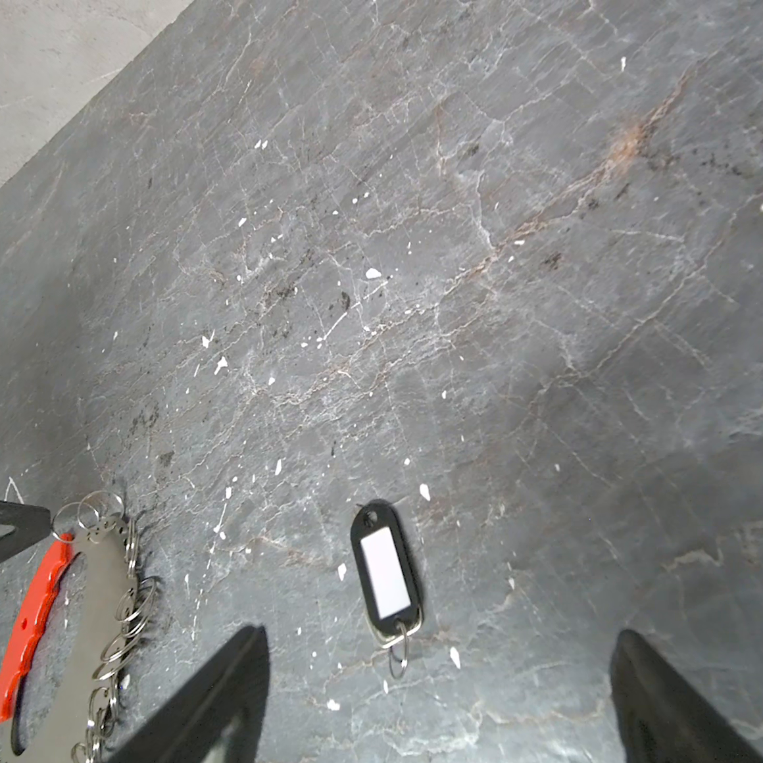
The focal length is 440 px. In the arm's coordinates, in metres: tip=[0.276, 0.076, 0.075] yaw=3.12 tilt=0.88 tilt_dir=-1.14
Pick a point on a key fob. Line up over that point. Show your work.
Key fob: pixel (384, 568)
Spot straight below the gripper: (534, 610)
Offset right in the image: about -0.059 m
Offset up in the image: about 0.012 m
Image right, in the arm's axes = (cos(yaw), sin(yaw)) = (cos(3.12), sin(3.12)) = (-1.000, 0.022)
Image up, in the arm's axes = (-sin(yaw), cos(yaw)) = (-0.022, -1.000)
Move = offset right * image right + offset up * image up = -0.059 * (-1.000, 0.022) + 0.012 * (-0.022, -1.000) = (0.059, -0.013) m
Target = tip + move = (0.276, 0.076) + (0.059, -0.013) = (0.335, 0.063) m
Length of the move = sqrt(0.059^2 + (-0.013)^2) = 0.060 m
Lined up before the move (within 0.02 m)? 0.060 >= 0.02, so no
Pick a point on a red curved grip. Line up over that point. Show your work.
Red curved grip: pixel (38, 601)
Spot straight below the gripper: (534, 610)
Offset right in the image: about -0.328 m
Offset up in the image: about -0.015 m, ignoring height (the point only appears above the landing spot because of the viewpoint)
Image right, in the arm's axes = (cos(yaw), sin(yaw)) = (cos(3.12), sin(3.12)) = (-1.000, 0.022)
Image up, in the arm's axes = (-sin(yaw), cos(yaw)) = (-0.022, -1.000)
Move = offset right * image right + offset up * image up = -0.328 * (-1.000, 0.022) + (-0.015) * (-0.022, -1.000) = (0.328, 0.008) m
Target = tip + move = (0.276, 0.076) + (0.328, 0.008) = (0.604, 0.084) m
Length of the move = sqrt(0.328^2 + 0.008^2) = 0.328 m
Lined up before the move (within 0.02 m)? 0.328 >= 0.02, so no
